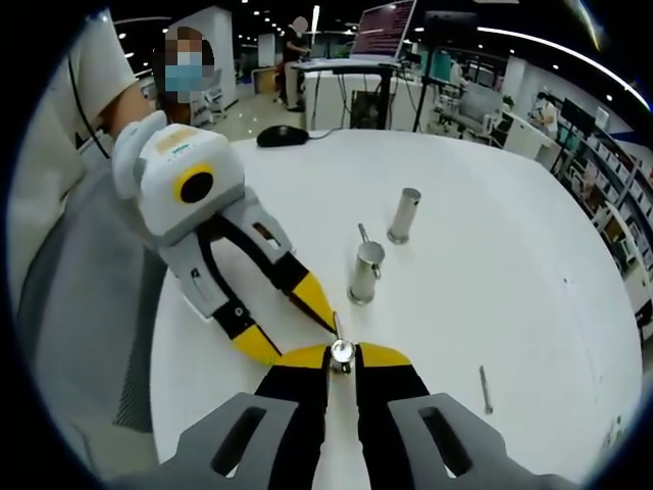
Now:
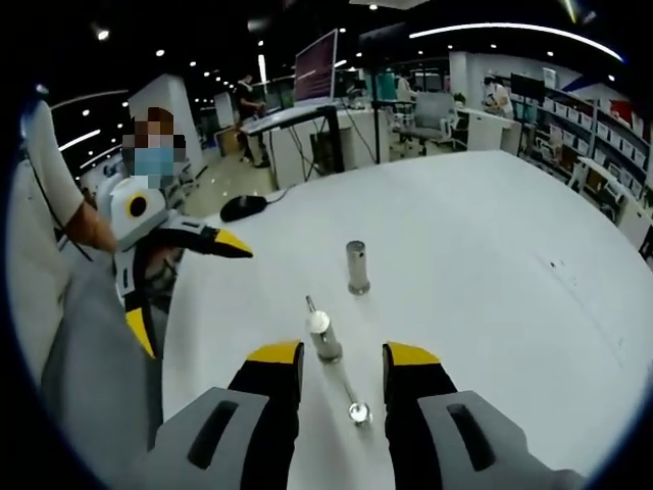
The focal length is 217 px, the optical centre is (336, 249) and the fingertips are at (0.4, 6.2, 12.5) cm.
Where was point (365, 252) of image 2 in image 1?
[419, 201]
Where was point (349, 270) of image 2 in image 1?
[396, 215]
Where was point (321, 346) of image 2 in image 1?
[361, 282]
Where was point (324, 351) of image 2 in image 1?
[360, 289]
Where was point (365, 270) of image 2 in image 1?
[410, 221]
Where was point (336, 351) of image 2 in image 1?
[368, 294]
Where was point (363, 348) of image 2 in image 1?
[394, 297]
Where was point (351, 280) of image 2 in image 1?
[393, 227]
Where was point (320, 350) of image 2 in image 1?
[356, 287]
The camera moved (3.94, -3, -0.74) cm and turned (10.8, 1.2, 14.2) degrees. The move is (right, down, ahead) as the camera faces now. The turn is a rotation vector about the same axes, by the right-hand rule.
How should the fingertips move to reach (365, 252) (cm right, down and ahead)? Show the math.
Same point in image 1: (419, 201)
Lens distortion: too large to triangulate
Estimated depth ≈ 21.8 cm
Right of the camera = (x − centre x) × depth ÷ focal length = (365 − 336) × 21.8 ÷ 217 = 2.9 cm
Down from the camera = (y − centre y) × depth ÷ focal length = (252 − 249) × 21.8 ÷ 217 = 0.3 cm
From the fingertips = (right, down, depth) − fingertips = (2.9, 0.3, 21.8) − (0.4, 6.2, 12.5) = (2.5, -5.9, 9.3) cm
Between the fingers? no
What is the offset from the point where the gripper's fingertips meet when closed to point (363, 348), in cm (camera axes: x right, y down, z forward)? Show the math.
Same point in image 1: (394, 297)
Lens distortion: small
Without the rotation = (394, 297) rotated by (-10.8, -1.2, -14.2) degrees = (408, 325)
Disparity in x = 408 − 363 = 45 px
Pixels from centre = 408 − 336 = 72 px
Depth = (focal length × move right − pixels from centre × move ahead) ÷ disparity = (217 × 3.94 − 72 × (-0.74)) ÷ 45 = (854.98 − (-53.28)) ÷ 45 = 908.26 ÷ 45 = 20.2 cm
Right of the camera ≈ 2.7 cm
Down from the camera ≈ 10.0 cm
From the fingertips = (right, down, depth) − fingertips = (2.7, 10.0, 20.2) − (0.4, 6.2, 12.5) = (2.3, 3.8, 7.7) cm
Between the fingers? no
